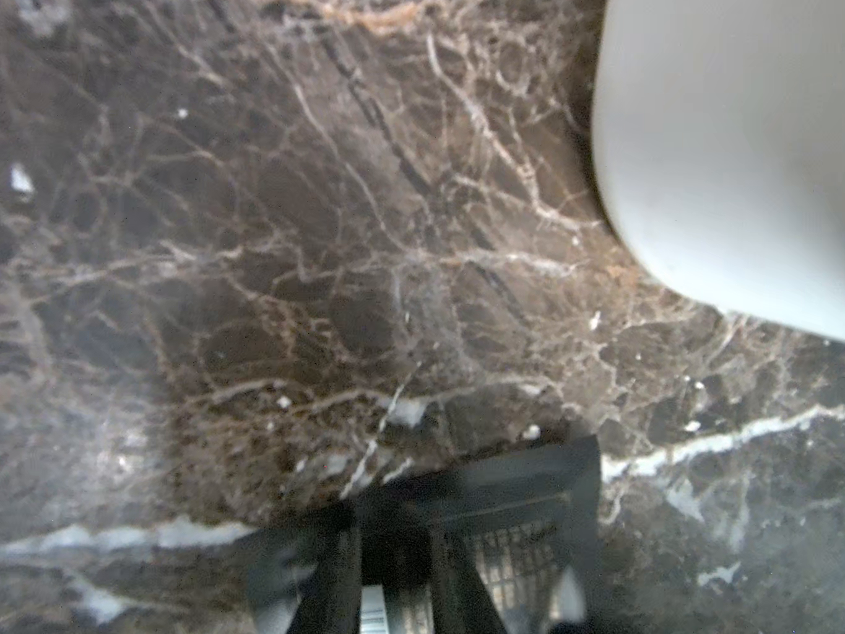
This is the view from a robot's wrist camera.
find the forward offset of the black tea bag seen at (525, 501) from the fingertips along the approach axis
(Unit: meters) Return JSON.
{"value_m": 0.010}
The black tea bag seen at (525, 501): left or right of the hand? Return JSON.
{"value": "right"}
